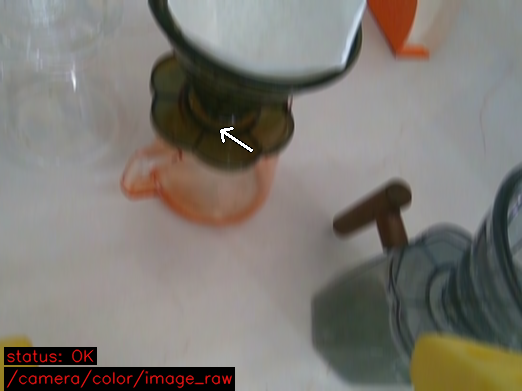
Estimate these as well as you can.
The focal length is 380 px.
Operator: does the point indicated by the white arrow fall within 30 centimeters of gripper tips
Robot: yes
